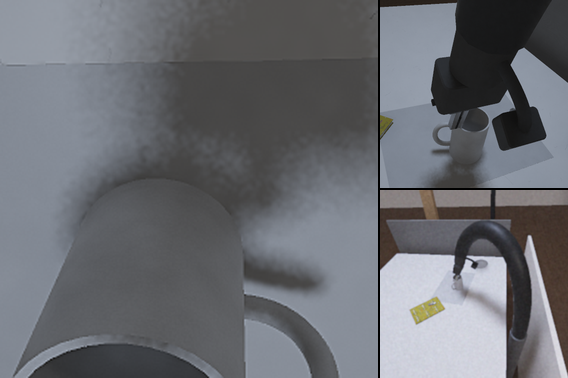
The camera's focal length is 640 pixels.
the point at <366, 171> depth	9.7 inches
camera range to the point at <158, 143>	9.7 inches
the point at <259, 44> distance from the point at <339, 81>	1.3 inches
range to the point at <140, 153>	9.8 inches
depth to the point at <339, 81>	9.1 inches
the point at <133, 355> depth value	10.0 inches
